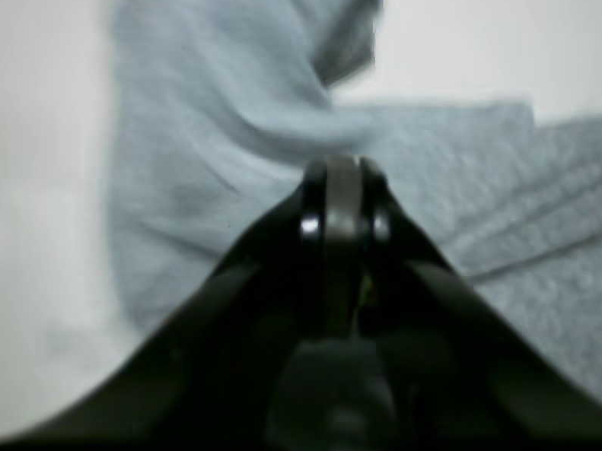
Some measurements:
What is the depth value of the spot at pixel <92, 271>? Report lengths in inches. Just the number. 8.2
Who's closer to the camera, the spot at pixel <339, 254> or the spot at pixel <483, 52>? spot at pixel <339, 254>
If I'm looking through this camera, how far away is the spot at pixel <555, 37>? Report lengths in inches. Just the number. 9.2
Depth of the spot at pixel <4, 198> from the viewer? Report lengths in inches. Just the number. 8.3
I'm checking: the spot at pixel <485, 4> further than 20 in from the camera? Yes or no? no
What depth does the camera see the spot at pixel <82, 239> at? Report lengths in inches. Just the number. 8.3
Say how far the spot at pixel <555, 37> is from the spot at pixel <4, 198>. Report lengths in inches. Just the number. 12.4
